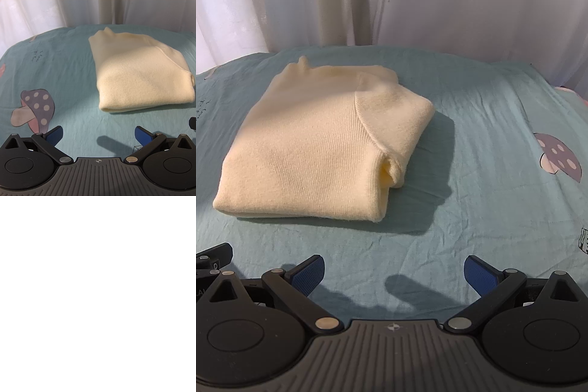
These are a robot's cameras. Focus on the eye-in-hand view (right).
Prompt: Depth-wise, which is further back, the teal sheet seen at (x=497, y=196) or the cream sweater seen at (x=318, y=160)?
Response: teal sheet

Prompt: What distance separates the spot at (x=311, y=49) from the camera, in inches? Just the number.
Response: 15.8

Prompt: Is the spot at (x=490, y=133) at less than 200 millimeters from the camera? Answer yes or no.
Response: No.

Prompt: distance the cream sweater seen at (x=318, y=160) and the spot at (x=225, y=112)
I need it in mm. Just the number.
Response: 301

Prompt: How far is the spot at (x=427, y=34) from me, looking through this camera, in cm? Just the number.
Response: 45.7

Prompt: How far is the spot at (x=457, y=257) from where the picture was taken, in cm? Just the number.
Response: 19.7

